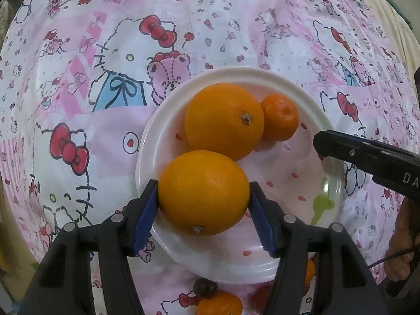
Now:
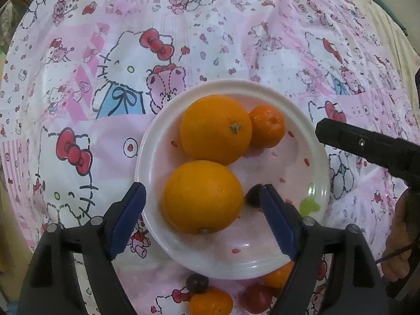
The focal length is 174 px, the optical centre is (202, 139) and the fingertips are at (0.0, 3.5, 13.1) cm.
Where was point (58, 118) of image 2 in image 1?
[52, 113]
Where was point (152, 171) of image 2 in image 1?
[154, 168]
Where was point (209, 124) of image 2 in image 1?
[217, 114]
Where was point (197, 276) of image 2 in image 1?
[205, 281]
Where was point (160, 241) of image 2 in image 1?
[164, 244]
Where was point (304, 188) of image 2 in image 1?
[318, 184]
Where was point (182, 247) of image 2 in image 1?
[186, 250]
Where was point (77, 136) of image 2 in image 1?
[72, 131]
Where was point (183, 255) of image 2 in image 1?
[188, 258]
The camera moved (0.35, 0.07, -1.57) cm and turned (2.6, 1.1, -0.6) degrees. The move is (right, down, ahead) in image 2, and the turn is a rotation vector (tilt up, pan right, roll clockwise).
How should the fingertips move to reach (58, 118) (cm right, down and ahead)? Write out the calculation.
Match in image 1: (52, 113)
Lens distortion: too large to triangulate
Depth ≈ 12.9 cm
Right of the camera ≈ -14.3 cm
Down from the camera ≈ -2.1 cm
Offset = (right, down, depth) - fingertips = (-14.3, -2.1, 12.9) - (0.0, 3.5, 13.1) = (-14.3, -5.6, -0.2) cm
Is that point where the fingertips would close? no
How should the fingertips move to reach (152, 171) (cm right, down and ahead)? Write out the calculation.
Match in image 1: (154, 168)
Lens distortion: small
With the camera's turn undone = (154, 168) rotated by (-2.6, -1.1, 0.6) degrees = (150, 176)
Parallax in y = 176 - 171 = 5 px, too small to triangulate
Depth ≈ 14.3 cm
Right of the camera ≈ -4.3 cm
Down from the camera ≈ 2.7 cm
Offset = (right, down, depth) - fingertips = (-4.3, 2.7, 14.3) - (0.0, 3.5, 13.1) = (-4.3, -0.8, 1.2) cm
Is that point where the fingertips would close? maybe
